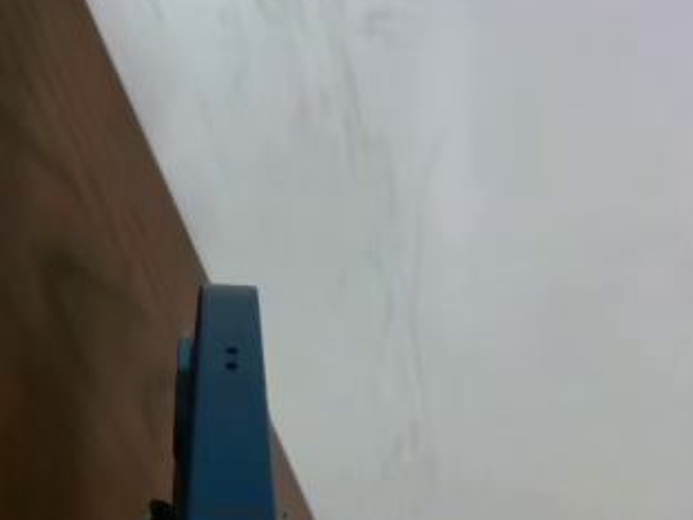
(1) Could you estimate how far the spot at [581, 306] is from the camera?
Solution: Approximately 408 mm.
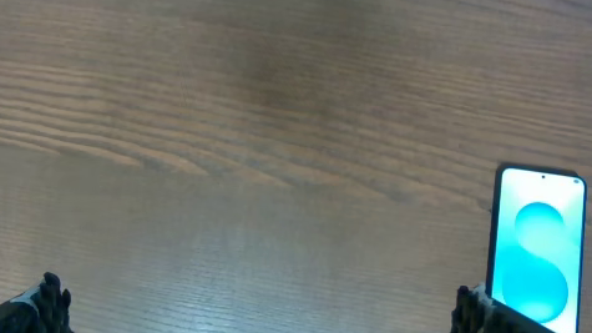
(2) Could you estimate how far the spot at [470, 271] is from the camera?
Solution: Approximately 363 mm.
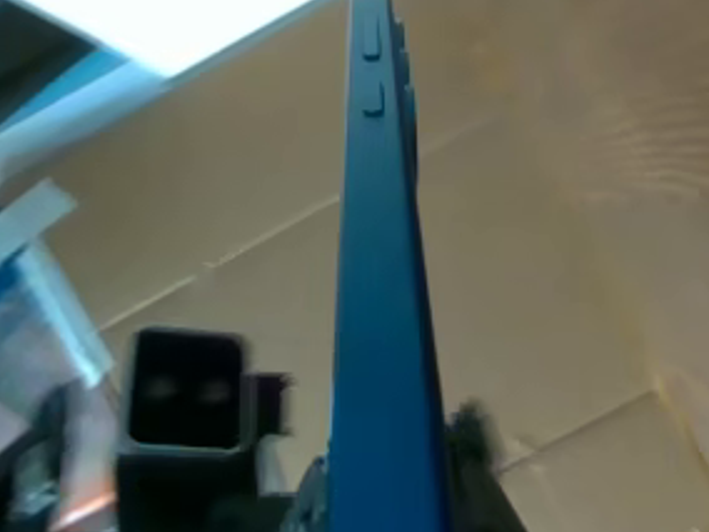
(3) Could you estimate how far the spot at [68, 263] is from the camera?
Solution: Approximately 1047 mm.
